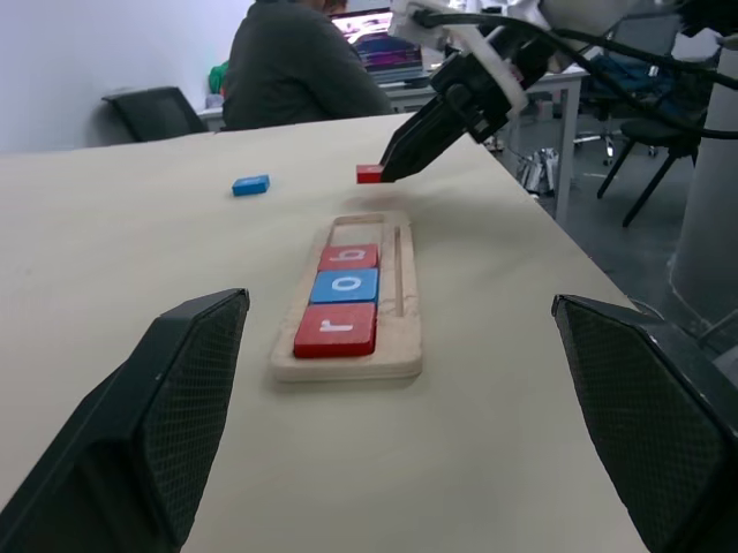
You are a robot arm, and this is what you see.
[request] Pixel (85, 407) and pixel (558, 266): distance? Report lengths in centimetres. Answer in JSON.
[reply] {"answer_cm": 23.6}
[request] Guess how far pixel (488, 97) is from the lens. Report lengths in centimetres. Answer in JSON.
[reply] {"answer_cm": 29.4}
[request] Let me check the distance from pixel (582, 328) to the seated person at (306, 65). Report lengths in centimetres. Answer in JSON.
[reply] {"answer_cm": 98.8}
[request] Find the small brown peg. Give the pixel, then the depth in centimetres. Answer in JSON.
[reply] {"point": null, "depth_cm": null}
